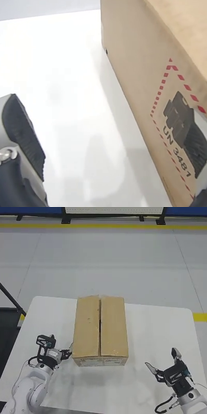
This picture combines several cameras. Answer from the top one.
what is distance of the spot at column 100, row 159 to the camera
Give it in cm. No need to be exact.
24 centimeters.
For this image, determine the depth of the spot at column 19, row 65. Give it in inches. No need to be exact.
13 inches.
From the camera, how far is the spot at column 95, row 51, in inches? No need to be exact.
13 inches.
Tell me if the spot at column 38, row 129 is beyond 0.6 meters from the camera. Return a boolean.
False
